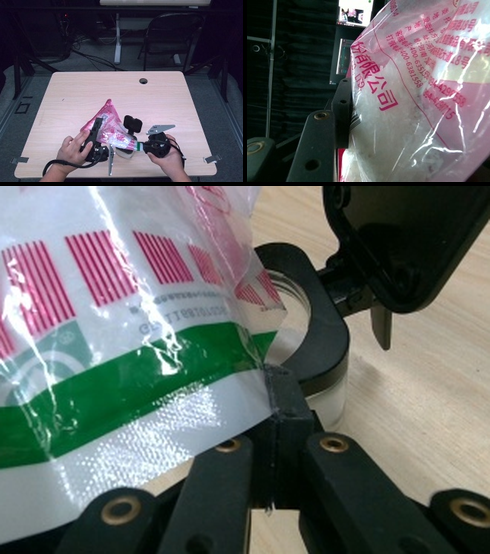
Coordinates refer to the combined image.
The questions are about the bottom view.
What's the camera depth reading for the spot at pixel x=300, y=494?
~7.7 cm
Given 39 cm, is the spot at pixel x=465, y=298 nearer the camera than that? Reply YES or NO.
YES
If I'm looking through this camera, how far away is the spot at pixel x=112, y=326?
~7.2 cm
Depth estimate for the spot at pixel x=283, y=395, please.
~8.7 cm
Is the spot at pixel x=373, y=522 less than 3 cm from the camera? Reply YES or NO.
NO
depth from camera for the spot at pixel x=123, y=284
~7.2 cm
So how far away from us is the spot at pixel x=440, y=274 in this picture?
~9.0 cm
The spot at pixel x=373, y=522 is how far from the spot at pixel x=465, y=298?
~20.9 cm
